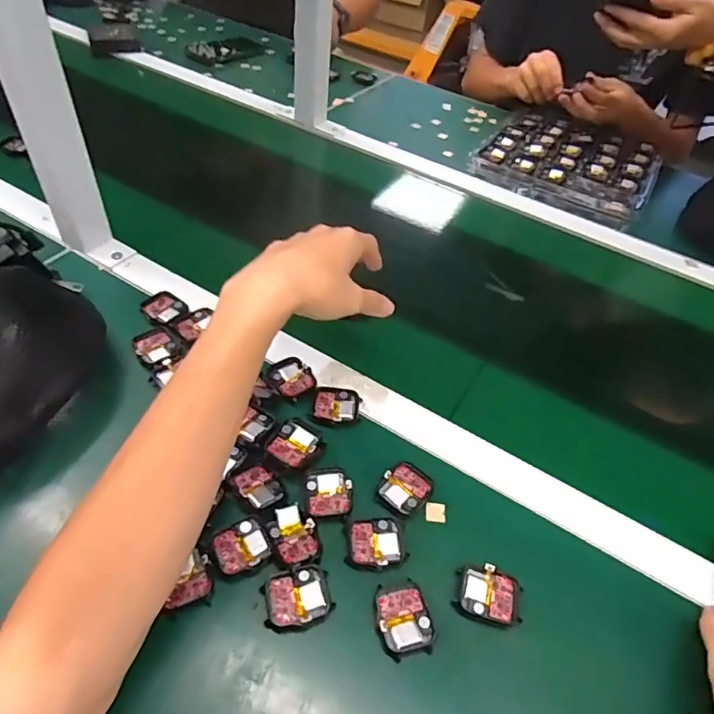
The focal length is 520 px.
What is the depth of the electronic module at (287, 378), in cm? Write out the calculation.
Edges: (272, 388), (309, 367)
Real size ≈ 4.1 cm
Apparent size = √((309 − 272)² + (388 − 367)²) = 43 px
Distance from the camera = focal length × real size / apparent size = 520 × 4.1 / 43 = 49.6 cm
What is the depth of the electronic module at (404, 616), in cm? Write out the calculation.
Edges: (380, 585), (398, 659)
Real size ≈ 5.4 cm
Apparent size = √((398 − 380)² + (659 − 585)²) = 76 px
Distance from the camera = focal length × real size / apparent size = 520 × 5.4 / 76 = 36.9 cm
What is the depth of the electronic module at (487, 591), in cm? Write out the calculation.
Edges: (456, 594), (520, 594)
Real size ≈ 4.7 cm
Apparent size = 520 − 456 = 64 px
Distance from the camera = focal length × real size / apparent size = 520 × 4.7 / 64 = 38.2 cm
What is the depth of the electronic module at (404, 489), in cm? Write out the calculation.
Edges: (383, 475), (425, 504)
Real size ≈ 4.3 cm
Apparent size = √((425 − 383)² + (504 − 475)²) = 51 px
Distance from the camera = focal length × real size / apparent size = 520 × 4.3 / 51 = 43.8 cm
